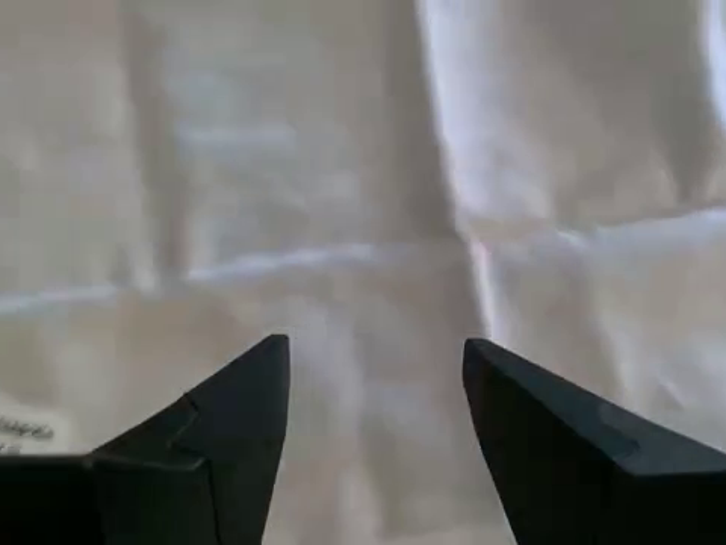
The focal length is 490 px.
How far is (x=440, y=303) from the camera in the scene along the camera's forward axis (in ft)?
0.621

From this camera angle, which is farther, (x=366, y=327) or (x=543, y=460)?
(x=366, y=327)

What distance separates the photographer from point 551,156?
20.5cm

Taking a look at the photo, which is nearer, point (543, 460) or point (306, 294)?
point (543, 460)

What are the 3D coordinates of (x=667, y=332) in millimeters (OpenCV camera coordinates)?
(124, 24, 205)

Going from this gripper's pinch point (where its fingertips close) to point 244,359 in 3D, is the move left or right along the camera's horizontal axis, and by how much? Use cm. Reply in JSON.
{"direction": "left", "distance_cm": 2.5}

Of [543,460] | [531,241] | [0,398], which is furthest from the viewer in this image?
[531,241]

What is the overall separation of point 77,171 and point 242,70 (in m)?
0.072

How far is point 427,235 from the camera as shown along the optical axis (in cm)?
19.1

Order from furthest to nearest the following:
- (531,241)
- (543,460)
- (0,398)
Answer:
(531,241) → (0,398) → (543,460)

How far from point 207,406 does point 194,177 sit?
0.128 meters

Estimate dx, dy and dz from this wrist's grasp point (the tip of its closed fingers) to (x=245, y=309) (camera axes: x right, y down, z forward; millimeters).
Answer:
(-47, -5, 67)

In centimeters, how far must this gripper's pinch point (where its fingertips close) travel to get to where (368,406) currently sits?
7.7

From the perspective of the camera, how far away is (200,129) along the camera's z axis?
0.592 ft

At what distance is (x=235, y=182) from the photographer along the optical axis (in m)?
0.181

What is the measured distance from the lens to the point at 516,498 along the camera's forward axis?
8.4 centimetres

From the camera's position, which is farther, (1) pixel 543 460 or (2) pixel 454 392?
(2) pixel 454 392

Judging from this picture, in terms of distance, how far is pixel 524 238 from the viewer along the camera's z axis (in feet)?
0.652

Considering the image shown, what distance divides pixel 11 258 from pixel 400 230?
14.0cm

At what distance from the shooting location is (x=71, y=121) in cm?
17.2

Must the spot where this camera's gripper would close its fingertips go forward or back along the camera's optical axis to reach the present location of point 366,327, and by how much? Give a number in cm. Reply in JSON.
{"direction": "forward", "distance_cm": 7.4}

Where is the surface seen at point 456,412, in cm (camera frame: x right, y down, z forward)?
(3.5, 5.3, 18.6)

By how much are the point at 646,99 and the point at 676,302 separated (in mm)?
87

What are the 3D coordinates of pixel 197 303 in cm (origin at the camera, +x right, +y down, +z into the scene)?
(-6.0, 1.1, 17.3)

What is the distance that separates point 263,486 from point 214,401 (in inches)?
0.81

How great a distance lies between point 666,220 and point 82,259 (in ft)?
0.758

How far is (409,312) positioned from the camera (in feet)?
0.613
